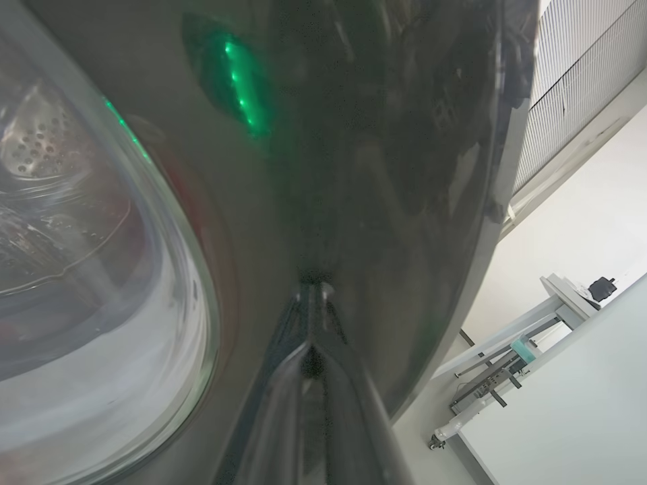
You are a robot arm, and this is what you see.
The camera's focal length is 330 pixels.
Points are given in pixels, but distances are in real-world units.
As the crow flies, point (x=590, y=265) to point (x=528, y=214) is 488 mm.
The distance from point (x=559, y=422) to point (x=581, y=310) is 395 mm.
The z-distance from the camera to point (x=577, y=403) is 998 mm.
As for point (x=454, y=444) and point (x=590, y=265), the farther away is point (x=590, y=265).
In camera coordinates, point (x=541, y=246) has a depth of 2076 mm.
